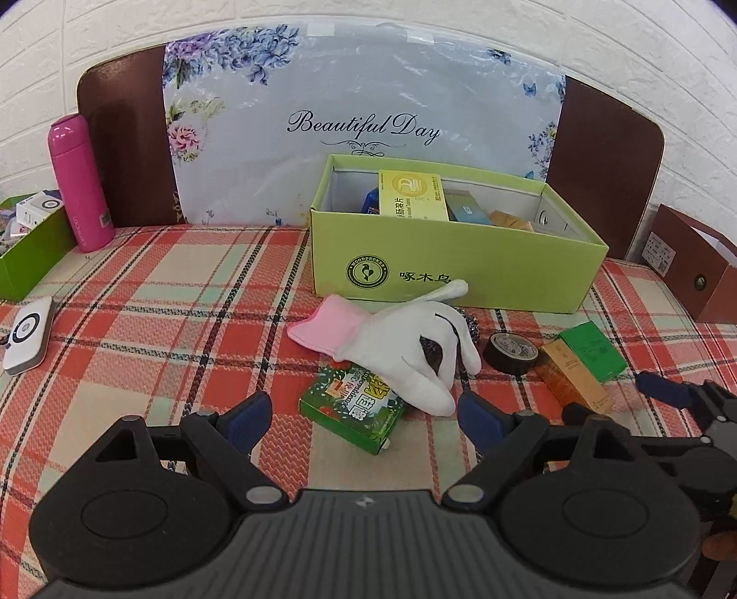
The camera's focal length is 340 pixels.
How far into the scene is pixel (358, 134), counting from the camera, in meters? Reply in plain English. Pixel (358, 134) lies at roughly 0.353 meters from the camera.
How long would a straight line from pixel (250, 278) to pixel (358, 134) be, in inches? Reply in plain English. Pixel (250, 278) and pixel (358, 134) are 7.9 inches apart.
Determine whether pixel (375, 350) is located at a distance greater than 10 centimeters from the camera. Yes.
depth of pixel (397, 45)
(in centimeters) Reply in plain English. Measured from the camera, pixel (397, 45) is 28.4 centimeters away.
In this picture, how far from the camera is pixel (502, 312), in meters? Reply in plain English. From where the picture was taken, pixel (502, 312) is about 0.317 meters away.
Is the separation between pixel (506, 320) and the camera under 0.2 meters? No.
